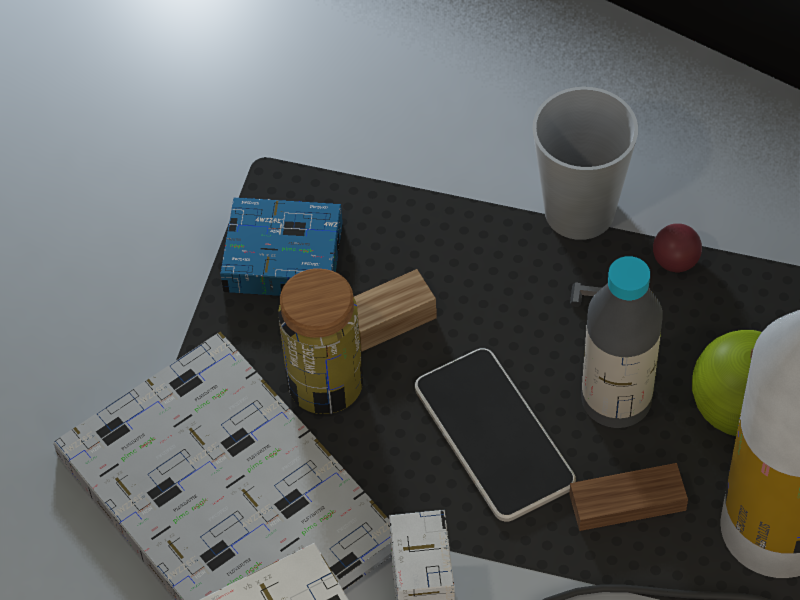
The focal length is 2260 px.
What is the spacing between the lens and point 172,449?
5.729 ft

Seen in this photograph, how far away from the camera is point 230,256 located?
1839mm

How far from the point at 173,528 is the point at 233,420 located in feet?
0.337

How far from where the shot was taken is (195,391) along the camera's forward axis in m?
1.775

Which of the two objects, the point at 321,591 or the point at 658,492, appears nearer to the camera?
the point at 321,591

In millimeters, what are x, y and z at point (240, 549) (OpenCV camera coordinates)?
(-120, 187, 1697)

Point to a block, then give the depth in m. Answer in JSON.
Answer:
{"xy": [394, 309], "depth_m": 1.804}

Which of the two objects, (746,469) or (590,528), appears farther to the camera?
(590,528)

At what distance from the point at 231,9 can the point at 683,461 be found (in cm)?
59.7

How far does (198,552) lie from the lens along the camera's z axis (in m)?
1.696

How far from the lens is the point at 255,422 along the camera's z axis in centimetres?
175.7

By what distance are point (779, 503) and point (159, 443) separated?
479 millimetres

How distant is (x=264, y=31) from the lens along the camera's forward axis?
2.006 metres

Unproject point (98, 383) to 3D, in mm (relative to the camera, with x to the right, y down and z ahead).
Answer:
(-241, 67, 1808)

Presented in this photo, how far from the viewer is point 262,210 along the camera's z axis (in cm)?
186.3

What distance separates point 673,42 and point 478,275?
0.988 ft

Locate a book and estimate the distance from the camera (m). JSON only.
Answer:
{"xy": [220, 478], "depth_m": 1.731}

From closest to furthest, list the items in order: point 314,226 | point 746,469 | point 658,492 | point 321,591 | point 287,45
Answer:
point 321,591
point 746,469
point 658,492
point 314,226
point 287,45

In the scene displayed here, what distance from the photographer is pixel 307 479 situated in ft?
5.670
